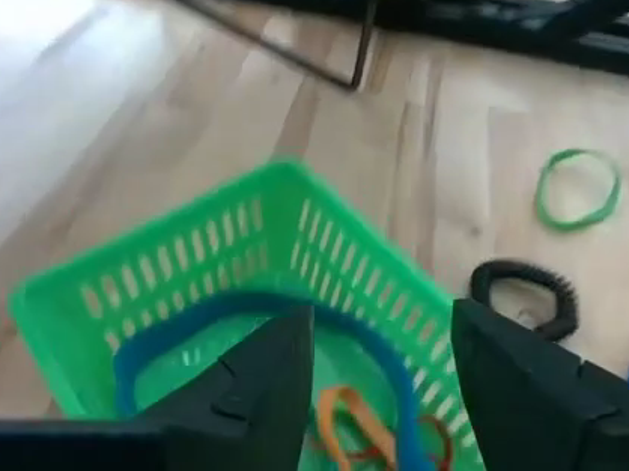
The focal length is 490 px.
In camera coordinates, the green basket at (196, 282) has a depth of 0.199 metres.
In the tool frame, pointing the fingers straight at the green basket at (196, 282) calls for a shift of 0.070 metres left and 0.032 metres down.
